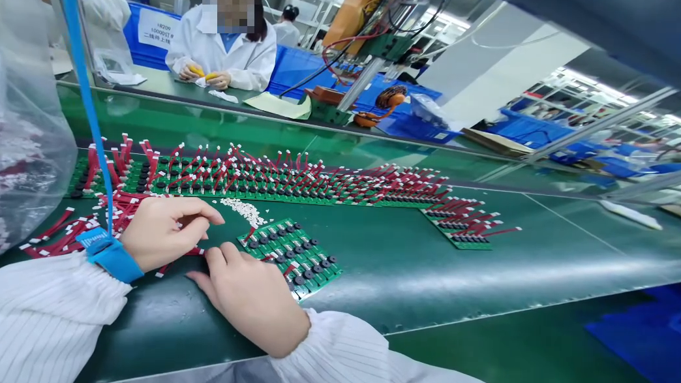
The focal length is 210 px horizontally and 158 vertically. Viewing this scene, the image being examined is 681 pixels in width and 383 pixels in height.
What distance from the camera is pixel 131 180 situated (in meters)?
0.200

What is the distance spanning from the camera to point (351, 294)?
0.286 m

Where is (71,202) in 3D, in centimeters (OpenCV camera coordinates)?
(-30.3, 1.8, 13.7)

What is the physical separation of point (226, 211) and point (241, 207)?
2.6 cm

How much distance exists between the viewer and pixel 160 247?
0.375 ft

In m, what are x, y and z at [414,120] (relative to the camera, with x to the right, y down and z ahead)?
(0.318, -0.460, 1.285)

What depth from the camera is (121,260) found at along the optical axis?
0.311 ft

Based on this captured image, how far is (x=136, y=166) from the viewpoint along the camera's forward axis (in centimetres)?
22.0

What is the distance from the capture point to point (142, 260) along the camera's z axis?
0.355 feet

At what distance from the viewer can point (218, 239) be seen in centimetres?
22.5

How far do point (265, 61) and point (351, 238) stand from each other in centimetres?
101.5

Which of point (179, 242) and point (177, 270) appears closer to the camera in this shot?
point (179, 242)

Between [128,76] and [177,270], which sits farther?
[128,76]

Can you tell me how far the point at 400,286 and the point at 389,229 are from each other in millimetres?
130

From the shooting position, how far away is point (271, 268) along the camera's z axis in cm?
19.3

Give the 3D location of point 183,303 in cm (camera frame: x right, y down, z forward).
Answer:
(-13.7, 14.5, 15.4)

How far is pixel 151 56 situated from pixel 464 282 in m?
1.993

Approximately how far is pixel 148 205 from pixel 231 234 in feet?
0.459

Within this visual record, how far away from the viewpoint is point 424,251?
455mm

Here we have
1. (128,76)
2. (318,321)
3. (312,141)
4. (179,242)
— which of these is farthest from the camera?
(312,141)

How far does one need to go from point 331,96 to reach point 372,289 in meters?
0.847

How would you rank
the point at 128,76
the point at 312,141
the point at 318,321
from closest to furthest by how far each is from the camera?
the point at 318,321 < the point at 128,76 < the point at 312,141
